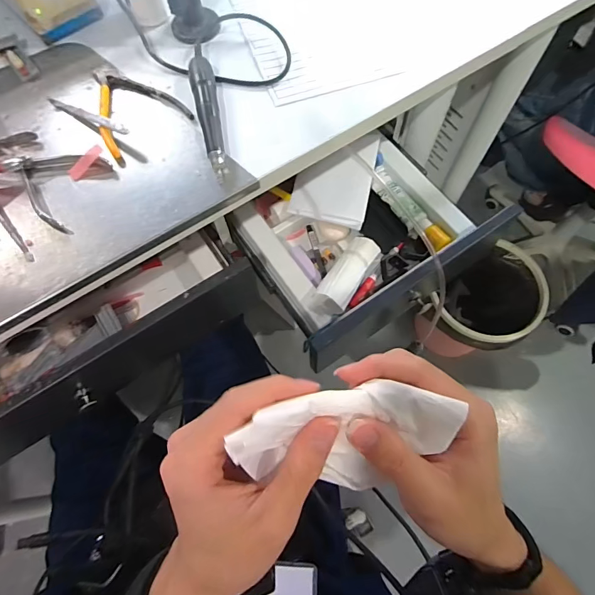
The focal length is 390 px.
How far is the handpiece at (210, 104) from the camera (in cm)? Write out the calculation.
Edges: (195, 45), (222, 180)
Physical size ≈ 15.1 cm
Size in the image = √((222 - 195)² + (180 - 45)²) = 138 px
Distance from the camera = focal length · physical size / size in the image = 390 · 15.1 / 138 = 42.7 cm
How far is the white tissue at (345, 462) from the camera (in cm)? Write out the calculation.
Edges: (230, 461), (468, 413)
Physical size ≈ 12.8 cm
Size in the image = √((468 - 230)² + (461 - 413)²) = 243 px
Distance from the camera = focal length · physical size / size in the image = 390 · 12.8 / 243 = 20.5 cm
